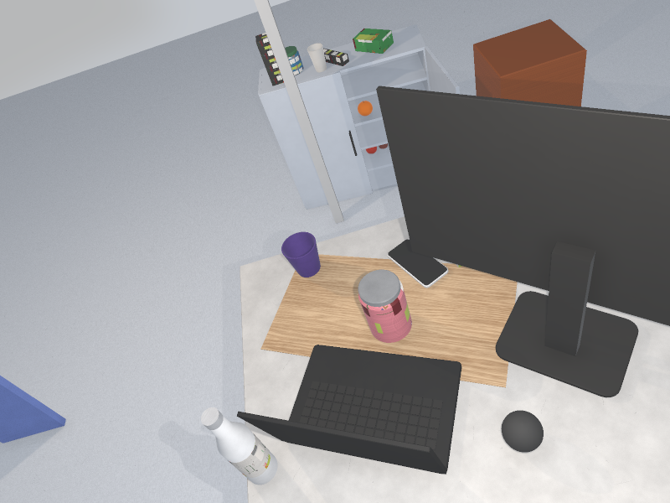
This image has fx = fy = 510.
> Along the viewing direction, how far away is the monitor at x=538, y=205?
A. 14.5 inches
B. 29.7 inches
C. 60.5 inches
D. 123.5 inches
B
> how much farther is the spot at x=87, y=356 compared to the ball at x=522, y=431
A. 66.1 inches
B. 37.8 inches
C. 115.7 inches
A
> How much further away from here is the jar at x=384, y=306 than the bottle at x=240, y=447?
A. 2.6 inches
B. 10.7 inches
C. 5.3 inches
C
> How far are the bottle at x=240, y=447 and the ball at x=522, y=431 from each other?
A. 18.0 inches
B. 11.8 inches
A
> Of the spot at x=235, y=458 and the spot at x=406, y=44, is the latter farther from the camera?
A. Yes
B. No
A
